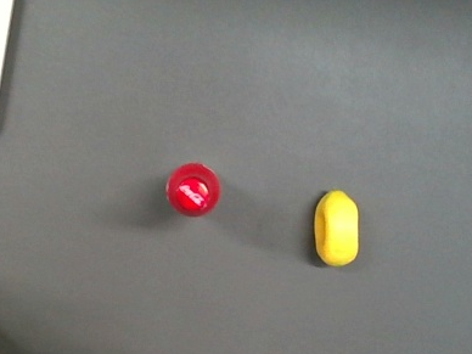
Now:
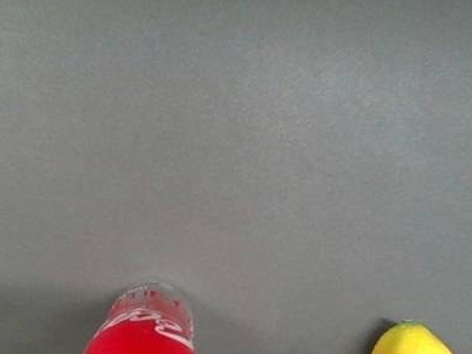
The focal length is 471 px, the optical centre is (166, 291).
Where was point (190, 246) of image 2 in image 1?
[217, 145]
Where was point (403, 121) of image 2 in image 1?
[338, 76]
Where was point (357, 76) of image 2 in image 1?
[313, 50]
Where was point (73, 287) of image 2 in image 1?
[151, 166]
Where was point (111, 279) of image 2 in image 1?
[172, 162]
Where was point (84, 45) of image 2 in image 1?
[164, 29]
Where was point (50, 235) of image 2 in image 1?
[140, 136]
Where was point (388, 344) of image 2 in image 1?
[323, 201]
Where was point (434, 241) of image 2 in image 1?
[354, 146]
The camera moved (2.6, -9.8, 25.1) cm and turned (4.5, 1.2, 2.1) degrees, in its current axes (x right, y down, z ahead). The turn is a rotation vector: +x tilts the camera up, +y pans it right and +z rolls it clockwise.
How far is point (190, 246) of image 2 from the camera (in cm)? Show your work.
In image 1: (217, 145)
Lens distortion: small
With the camera's turn undone = (217, 145) rotated by (-4.5, -1.2, -2.1) degrees = (201, 183)
Disparity in y = 183 - 246 = -63 px
Pixels from centre = 183 - 291 = -108 px
Depth = (focal length * move down - pixels from centre * move ahead) / disparity = (471 * (-9.8) - (-108) * 25.1) / (-63) = (-4615.8 - (-2710.8)) / (-63) = -1905 / (-63) = 30.2 cm
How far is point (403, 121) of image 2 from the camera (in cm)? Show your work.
In image 1: (338, 76)
Lens distortion: small
With the camera's turn undone = (338, 76) rotated by (-4.5, -1.2, -2.1) degrees = (315, 115)
Disparity in x = 315 - 403 = -88 px
Pixels from centre = 315 - 166 = 149 px
Depth = (focal length * move right - pixels from centre * move ahead) / disparity = (471 * 2.6 - 149 * 25.1) / (-88) = (1224.6 - 3739.9) / (-88) = -2515.3 / (-88) = 28.6 cm
